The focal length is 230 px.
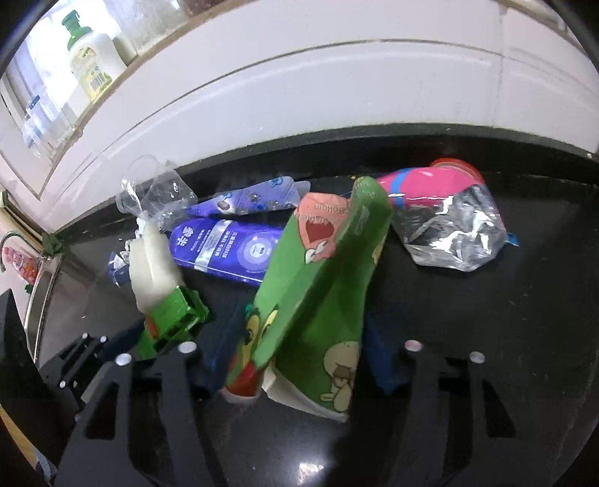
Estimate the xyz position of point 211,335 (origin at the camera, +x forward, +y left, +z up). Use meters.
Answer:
(0.084, 0.037, -0.036)

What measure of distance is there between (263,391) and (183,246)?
0.433 feet

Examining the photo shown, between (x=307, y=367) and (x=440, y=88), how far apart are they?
0.204m

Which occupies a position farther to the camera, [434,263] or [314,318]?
[434,263]

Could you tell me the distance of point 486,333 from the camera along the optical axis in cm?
10.1

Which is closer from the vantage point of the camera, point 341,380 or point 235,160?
point 341,380

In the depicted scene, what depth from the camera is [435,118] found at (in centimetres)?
14.4

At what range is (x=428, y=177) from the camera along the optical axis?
13.1 centimetres

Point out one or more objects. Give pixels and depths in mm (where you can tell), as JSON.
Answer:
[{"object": "pink container", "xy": [431, 180], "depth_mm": 129}, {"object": "flattened green cartoon-printed carton", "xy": [318, 292], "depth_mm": 100}, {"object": "crumpled clear plastic bag", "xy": [455, 236]}, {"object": "white tiled wall", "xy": [300, 94], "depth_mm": 149}, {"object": "green-capped bottle", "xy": [92, 56]}]

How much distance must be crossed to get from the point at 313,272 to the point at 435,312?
0.280 ft

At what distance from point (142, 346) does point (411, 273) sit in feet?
0.692

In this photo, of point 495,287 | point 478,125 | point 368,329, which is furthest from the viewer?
point 478,125

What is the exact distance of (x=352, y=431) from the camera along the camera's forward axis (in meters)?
0.097

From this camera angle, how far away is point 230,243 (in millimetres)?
171

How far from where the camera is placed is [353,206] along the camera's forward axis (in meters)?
0.108

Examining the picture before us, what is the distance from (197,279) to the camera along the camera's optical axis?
0.183m

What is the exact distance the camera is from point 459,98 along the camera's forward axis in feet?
0.396

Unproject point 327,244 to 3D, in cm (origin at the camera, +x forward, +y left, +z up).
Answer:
(10.2, -1.1, 0.1)
